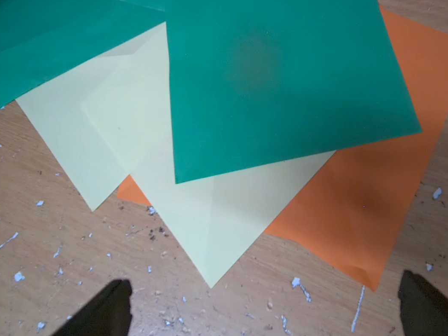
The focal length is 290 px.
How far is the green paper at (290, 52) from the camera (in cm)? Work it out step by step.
Physical span ≈ 18.8 cm
Opposite edges: (169, 78), (386, 32)
Span in the image = √((386 - 169)² + (78 - 32)²) = 222 px
Distance = focal length × physical span / span in the image = 290 × 18.8 / 222 = 24.6 cm
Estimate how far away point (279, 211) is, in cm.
20.8
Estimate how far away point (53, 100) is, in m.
0.266
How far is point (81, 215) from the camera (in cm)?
23.1
